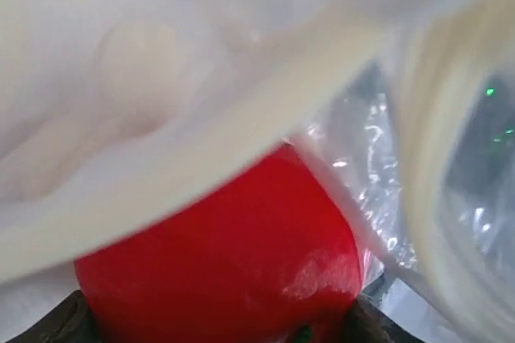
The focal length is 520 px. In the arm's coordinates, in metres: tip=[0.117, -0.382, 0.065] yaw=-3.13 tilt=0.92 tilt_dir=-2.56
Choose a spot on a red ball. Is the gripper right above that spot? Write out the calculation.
Red ball: at (219, 271)
Spot straight below the gripper: (217, 308)
Error right in the picture ≈ -0.023 m
Error up in the picture ≈ 0.028 m
Picture right, in the arm's axes = (cos(yaw), sin(yaw)) = (cos(-3.13), sin(-3.13)) = (-1.000, -0.012)
Picture up, in the arm's axes = (-sin(yaw), cos(yaw)) = (0.012, -1.000)
Move = error right × picture right + error up × picture up = -0.023 × (-1.000, -0.012) + 0.028 × (0.012, -1.000) = (0.023, -0.028) m
New position = tip + move = (0.117, -0.382) + (0.023, -0.028) = (0.140, -0.410) m
Length of the move = √(0.023² + (-0.028)²) = 0.036 m
Lined up (within 0.02 m)? 0.036 ≥ 0.02, so no
